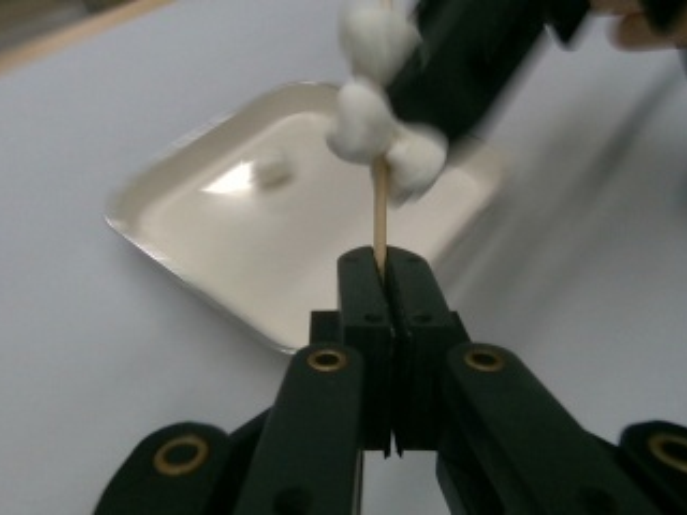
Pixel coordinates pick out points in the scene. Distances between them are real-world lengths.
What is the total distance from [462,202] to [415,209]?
0.023m

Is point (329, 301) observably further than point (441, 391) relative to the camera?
Yes

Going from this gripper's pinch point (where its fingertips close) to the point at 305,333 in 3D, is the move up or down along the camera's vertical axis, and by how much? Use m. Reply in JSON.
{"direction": "down", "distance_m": 0.022}

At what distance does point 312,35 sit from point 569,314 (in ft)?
0.968

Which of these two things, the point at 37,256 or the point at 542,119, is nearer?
the point at 37,256

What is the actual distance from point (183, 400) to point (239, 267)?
63 mm

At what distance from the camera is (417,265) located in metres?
0.098

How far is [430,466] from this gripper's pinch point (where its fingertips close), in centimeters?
7.2

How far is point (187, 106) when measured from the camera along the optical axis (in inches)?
12.03

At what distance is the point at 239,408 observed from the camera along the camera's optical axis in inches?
6.43

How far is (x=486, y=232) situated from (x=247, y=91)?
193mm

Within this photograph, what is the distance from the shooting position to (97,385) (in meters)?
0.172

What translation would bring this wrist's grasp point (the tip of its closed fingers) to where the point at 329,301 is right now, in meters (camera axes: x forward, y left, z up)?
(0.077, 0.012, -0.010)

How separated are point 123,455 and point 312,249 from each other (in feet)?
0.355

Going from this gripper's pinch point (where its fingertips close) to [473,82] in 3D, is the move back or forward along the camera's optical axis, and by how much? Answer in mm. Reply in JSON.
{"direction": "back", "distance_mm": 21}

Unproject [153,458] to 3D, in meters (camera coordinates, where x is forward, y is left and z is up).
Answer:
(0.055, 0.023, -0.024)

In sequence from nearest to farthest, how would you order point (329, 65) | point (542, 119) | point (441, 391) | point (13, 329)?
point (441, 391) < point (13, 329) < point (542, 119) < point (329, 65)

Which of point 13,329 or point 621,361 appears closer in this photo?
point 621,361

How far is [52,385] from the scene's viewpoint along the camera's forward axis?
172 mm

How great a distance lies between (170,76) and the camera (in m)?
0.335

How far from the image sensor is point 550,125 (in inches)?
10.66

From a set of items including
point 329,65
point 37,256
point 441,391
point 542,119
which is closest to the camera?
point 441,391

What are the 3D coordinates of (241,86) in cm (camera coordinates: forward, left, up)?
(31.8, 7.0, 11.8)

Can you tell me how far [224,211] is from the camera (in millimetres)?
230

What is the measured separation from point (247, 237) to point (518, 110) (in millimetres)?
182

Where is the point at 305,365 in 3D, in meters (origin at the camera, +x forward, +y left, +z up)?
(0.069, 0.006, -0.016)

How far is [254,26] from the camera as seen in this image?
389mm
